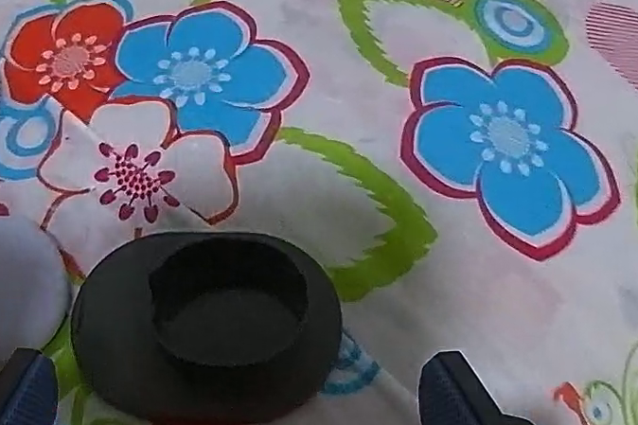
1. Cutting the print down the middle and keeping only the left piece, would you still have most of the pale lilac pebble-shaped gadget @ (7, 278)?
Yes
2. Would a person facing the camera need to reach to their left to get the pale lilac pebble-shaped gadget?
No
